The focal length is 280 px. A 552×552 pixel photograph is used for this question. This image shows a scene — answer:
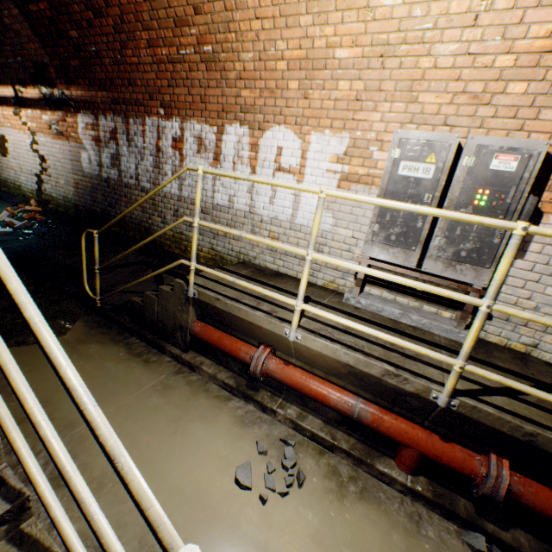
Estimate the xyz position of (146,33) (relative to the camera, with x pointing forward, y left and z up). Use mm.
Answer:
(3857, 1814, 3393)

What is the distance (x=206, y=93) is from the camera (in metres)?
3.91

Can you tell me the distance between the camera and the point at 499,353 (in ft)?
9.13

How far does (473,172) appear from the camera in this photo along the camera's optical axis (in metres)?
2.52

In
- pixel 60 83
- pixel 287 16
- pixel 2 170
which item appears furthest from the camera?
pixel 2 170

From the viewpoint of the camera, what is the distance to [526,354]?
287 centimetres

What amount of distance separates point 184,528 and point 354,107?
403cm

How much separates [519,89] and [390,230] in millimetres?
1549

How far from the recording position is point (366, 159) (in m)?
3.19

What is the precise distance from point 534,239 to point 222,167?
12.6 feet

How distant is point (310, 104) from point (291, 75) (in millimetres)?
396

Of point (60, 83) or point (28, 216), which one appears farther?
point (28, 216)

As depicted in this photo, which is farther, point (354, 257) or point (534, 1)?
point (354, 257)

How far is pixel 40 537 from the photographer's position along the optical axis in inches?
50.5

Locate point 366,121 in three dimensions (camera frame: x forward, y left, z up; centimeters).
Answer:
(306, -101, 172)

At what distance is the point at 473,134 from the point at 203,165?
3491 mm

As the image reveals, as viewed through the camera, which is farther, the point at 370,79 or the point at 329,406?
the point at 370,79

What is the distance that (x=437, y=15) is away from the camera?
239 centimetres

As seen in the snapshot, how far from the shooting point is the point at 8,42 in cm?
545

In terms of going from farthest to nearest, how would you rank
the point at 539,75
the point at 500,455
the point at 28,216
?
the point at 28,216 → the point at 539,75 → the point at 500,455

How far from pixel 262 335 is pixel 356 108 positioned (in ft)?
8.86

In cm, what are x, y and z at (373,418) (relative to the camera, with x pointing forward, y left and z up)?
(234, -82, -121)

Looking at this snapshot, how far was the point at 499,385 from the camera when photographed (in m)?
2.23
